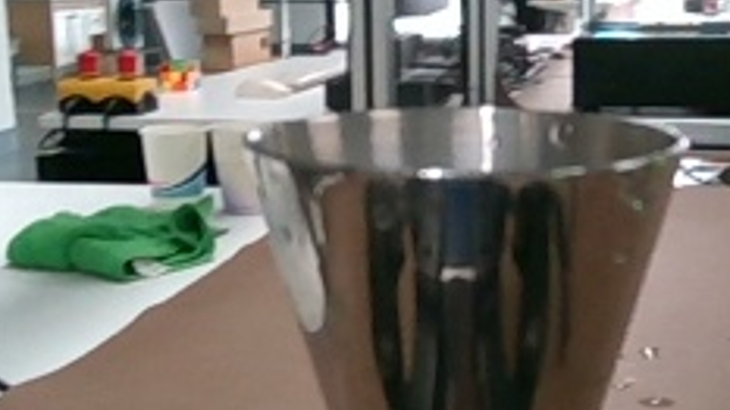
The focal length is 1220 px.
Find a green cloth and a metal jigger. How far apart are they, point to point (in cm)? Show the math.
Green cloth: pixel (120, 242), depth ~ 100.2 cm
Metal jigger: pixel (462, 248), depth ~ 11.2 cm
Offset in the image plane ~ 34.6 cm
Depth offset = 100.2 - 11.2 = 89.0 cm
Distance = sqrt(offset in the image plane**2 + depth offset**2) = sqrt(34.6**2 + 89.0**2) = 95.5 cm
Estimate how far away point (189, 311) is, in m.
0.85
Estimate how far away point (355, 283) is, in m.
0.12
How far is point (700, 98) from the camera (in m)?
1.97
